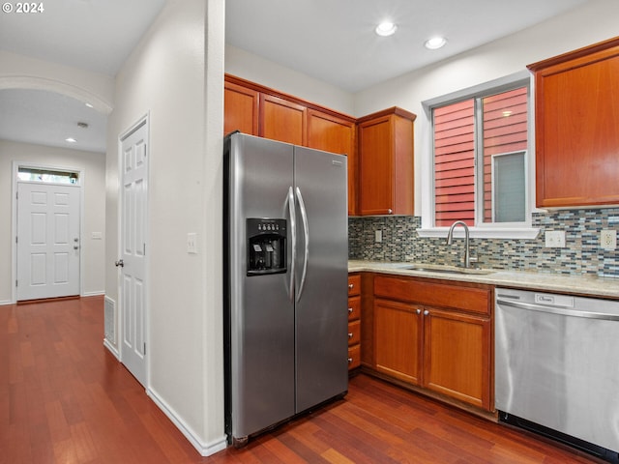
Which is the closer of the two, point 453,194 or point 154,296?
point 154,296

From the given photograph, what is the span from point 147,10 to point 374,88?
7.17ft

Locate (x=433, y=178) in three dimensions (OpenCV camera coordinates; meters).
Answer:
(1.18, -0.51, 3.31)

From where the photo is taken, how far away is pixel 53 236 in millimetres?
6137

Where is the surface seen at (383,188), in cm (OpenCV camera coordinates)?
(68, -40, 319)

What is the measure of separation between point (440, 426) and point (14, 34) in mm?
4083

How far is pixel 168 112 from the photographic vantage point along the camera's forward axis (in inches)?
89.4

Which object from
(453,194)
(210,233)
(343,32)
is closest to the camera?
(210,233)

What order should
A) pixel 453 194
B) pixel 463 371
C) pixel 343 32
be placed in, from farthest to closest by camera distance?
pixel 453 194 → pixel 343 32 → pixel 463 371

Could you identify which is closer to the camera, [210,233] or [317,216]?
[210,233]

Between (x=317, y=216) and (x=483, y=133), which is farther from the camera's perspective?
(x=483, y=133)

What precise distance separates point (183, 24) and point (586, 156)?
2.51m

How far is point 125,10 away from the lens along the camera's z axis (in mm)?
2385

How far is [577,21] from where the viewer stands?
7.72ft

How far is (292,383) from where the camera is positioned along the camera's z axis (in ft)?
7.00

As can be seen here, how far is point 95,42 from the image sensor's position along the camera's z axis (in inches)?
109

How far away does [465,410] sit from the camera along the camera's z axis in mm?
2303

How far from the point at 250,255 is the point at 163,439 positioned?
46.2 inches

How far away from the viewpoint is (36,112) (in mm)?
4402

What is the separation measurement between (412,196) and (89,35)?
9.74 ft

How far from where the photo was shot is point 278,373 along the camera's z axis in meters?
2.06

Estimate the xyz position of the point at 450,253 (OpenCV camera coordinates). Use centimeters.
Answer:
(121, 19, 301)

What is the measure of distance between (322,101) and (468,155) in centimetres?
151
